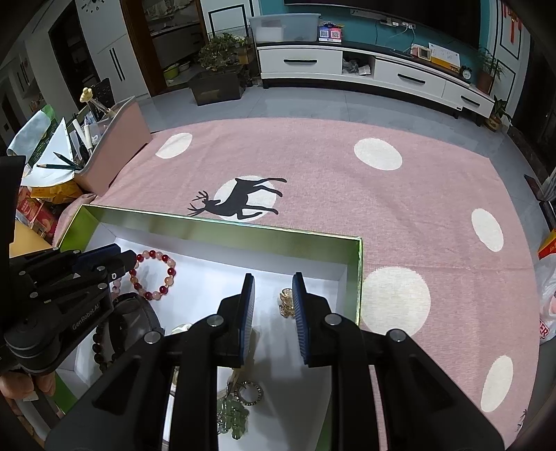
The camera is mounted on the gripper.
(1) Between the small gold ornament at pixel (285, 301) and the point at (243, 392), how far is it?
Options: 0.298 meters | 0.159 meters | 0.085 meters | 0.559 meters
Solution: 0.085 meters
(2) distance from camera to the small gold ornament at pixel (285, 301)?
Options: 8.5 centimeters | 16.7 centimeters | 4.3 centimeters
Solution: 16.7 centimeters
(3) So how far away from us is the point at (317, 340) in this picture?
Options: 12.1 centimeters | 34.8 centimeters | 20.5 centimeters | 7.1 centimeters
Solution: 7.1 centimeters
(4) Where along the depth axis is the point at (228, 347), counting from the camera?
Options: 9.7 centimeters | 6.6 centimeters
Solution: 6.6 centimeters
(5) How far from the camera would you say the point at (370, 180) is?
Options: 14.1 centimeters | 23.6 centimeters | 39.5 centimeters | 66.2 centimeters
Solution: 23.6 centimeters
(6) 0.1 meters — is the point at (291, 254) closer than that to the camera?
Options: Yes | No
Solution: No
